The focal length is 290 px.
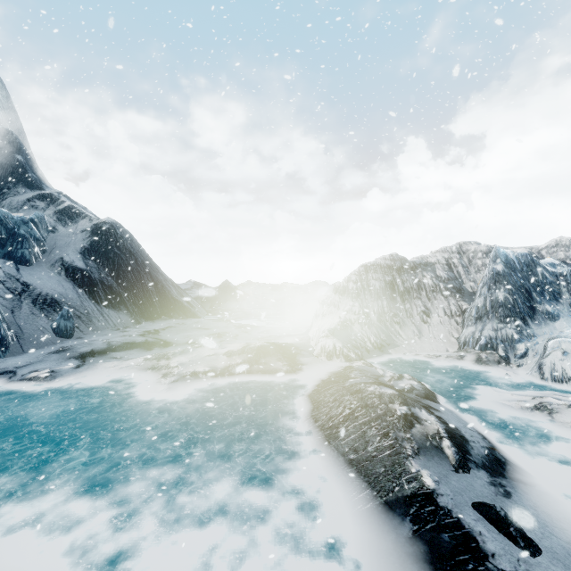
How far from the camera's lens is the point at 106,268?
85.5 ft

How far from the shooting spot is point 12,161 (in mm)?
33438

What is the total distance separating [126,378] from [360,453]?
10.3m

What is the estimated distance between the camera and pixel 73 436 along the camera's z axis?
7.93 meters

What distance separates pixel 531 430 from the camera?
7.24 m

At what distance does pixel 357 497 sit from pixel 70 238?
32302 millimetres

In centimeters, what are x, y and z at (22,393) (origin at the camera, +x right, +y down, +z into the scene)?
(-1011, 414, 1098)

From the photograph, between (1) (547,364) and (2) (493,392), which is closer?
(2) (493,392)

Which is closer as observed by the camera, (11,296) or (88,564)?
(88,564)

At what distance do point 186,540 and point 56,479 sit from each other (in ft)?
12.2

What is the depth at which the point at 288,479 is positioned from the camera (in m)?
5.83

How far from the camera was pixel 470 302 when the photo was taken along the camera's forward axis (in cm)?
1688

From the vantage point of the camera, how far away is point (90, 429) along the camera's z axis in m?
8.27

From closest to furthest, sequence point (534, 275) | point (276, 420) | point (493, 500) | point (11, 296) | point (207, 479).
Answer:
point (493, 500) → point (207, 479) → point (276, 420) → point (534, 275) → point (11, 296)

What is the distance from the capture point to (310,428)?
7348mm

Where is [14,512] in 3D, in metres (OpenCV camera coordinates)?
(-4.97, 4.17, 5.24)

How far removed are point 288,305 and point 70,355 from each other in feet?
72.9

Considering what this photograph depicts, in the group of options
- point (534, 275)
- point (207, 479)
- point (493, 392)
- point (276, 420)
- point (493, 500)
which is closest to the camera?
point (493, 500)

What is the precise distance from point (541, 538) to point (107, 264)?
30.5 metres

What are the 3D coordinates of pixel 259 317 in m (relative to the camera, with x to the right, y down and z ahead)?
(-2.75, 3.31, 29.80)

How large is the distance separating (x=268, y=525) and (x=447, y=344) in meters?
12.7

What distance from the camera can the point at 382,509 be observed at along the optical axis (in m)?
4.67

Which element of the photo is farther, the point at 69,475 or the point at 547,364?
the point at 547,364
